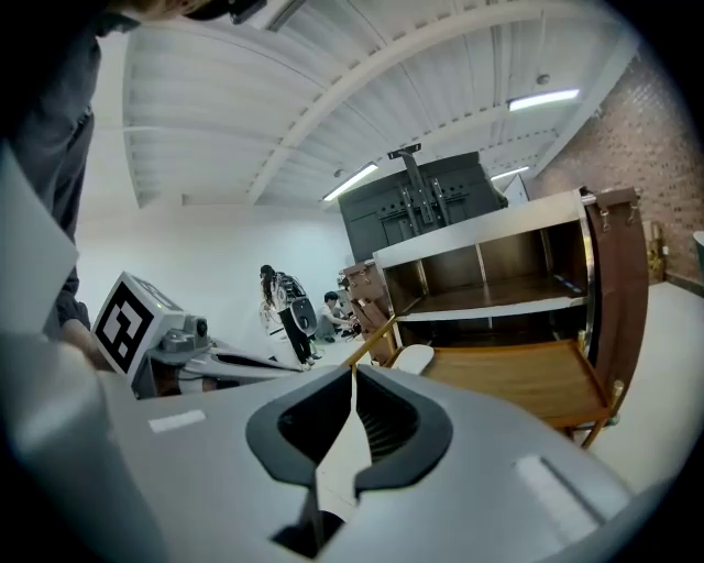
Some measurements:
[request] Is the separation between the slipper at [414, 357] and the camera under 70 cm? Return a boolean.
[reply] true
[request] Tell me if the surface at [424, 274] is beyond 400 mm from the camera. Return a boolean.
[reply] true
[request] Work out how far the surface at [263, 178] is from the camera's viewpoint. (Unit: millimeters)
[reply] Roughly 2144 mm from the viewpoint.
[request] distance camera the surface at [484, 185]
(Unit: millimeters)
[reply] Approximately 925 mm.
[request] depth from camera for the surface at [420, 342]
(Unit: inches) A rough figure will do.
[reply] Roughly 35 in.
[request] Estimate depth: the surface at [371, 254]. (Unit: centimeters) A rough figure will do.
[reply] 126 cm from the camera.
